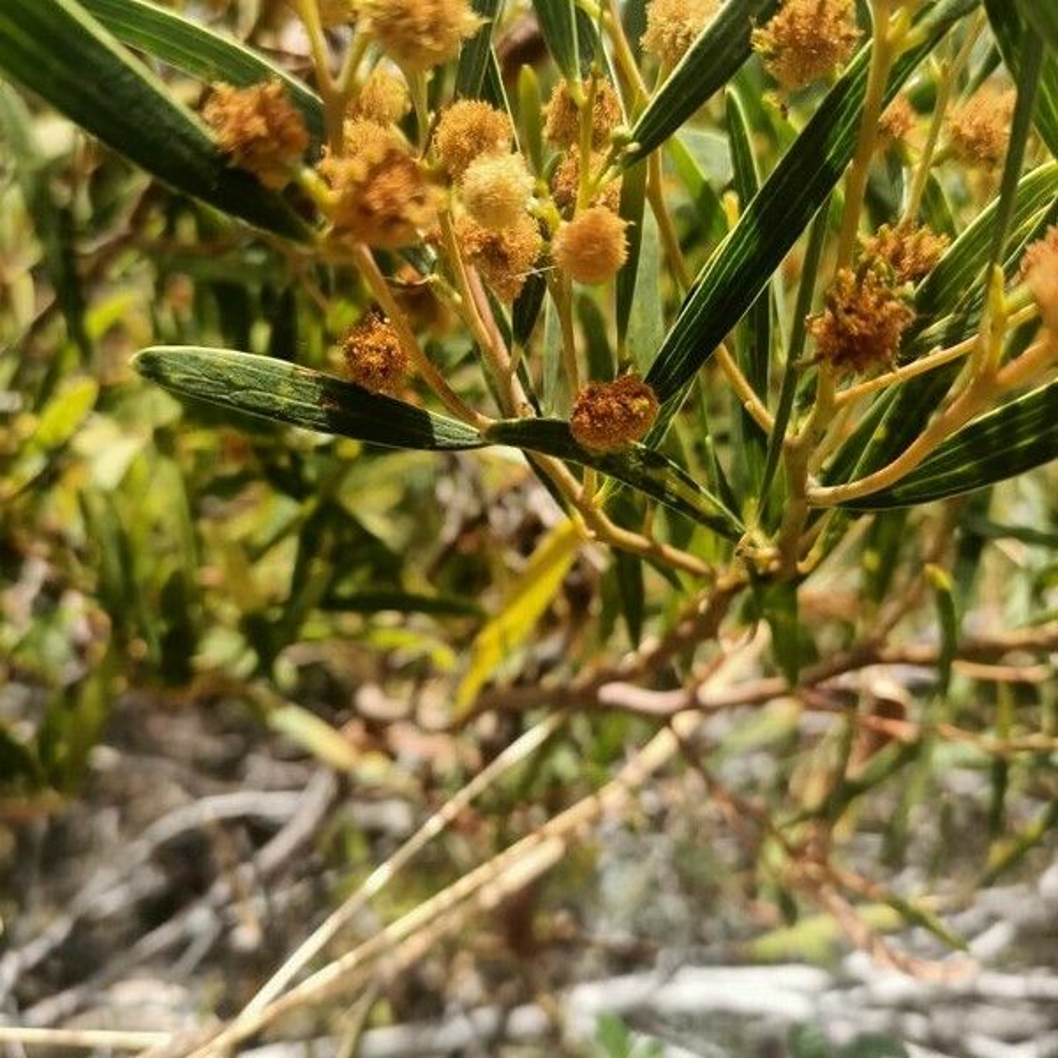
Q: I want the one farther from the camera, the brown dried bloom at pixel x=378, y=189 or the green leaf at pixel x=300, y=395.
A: green leaf
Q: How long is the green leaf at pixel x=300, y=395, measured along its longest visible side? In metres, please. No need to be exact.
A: 0.03
